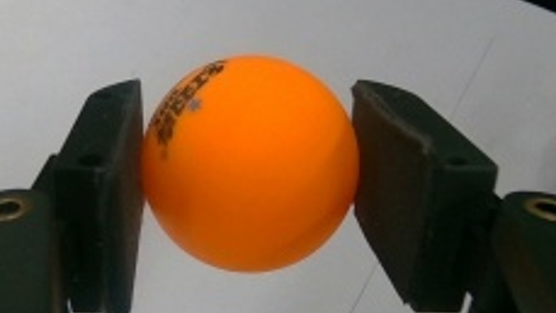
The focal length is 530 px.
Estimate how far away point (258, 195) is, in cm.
9.8
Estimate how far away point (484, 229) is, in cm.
8.3
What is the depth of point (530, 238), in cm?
7.0
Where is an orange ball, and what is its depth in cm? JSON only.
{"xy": [251, 158], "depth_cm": 9.8}
